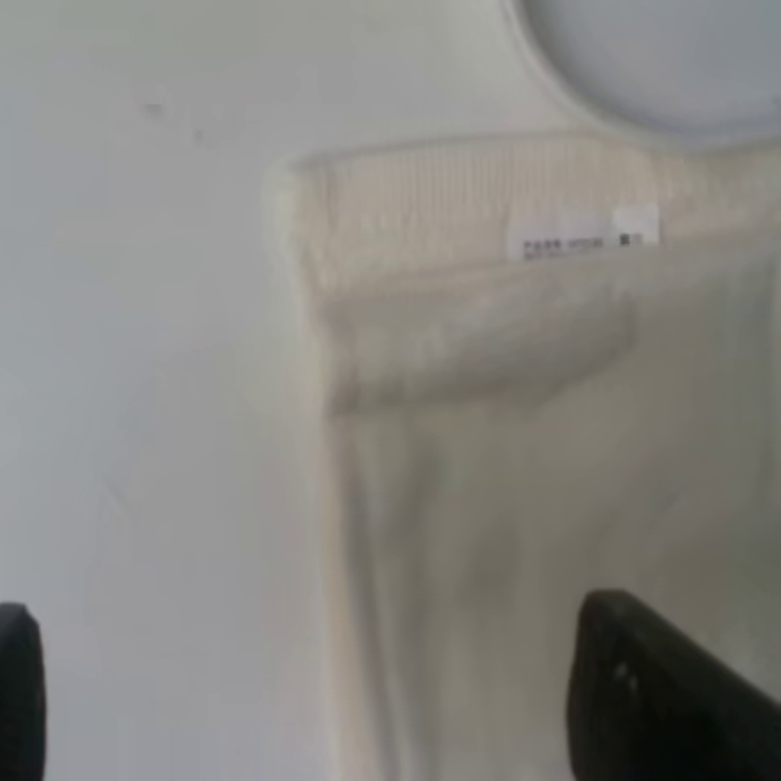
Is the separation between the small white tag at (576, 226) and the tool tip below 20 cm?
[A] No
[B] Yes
[B] Yes
